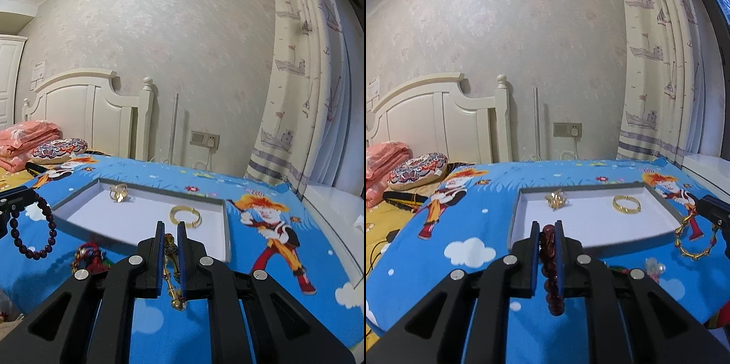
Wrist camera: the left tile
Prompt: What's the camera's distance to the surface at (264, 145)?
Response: Estimated at 70.2 centimetres.

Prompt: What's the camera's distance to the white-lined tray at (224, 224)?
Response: Estimated at 28.7 centimetres.

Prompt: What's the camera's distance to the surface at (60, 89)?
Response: Estimated at 101.4 centimetres.

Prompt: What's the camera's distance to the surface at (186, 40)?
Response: Estimated at 81.7 centimetres.

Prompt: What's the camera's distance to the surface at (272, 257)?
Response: Estimated at 24.3 centimetres.

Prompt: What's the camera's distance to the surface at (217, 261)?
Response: Estimated at 7.7 centimetres.

